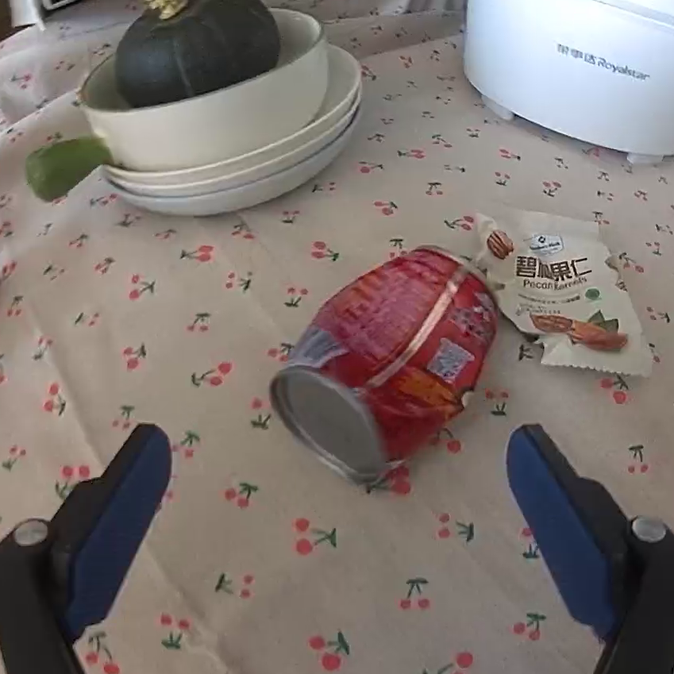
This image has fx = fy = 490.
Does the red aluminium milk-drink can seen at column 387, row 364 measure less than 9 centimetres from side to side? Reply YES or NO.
YES.
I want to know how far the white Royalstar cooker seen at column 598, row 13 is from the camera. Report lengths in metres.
Approx. 0.235 metres.
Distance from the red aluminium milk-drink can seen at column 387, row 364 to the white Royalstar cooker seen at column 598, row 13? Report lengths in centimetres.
Approx. 26.3 centimetres.
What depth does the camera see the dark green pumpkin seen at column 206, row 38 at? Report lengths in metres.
Approx. 0.222 metres.
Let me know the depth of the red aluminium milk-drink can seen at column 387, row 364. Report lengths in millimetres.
Approx. 151 millimetres.
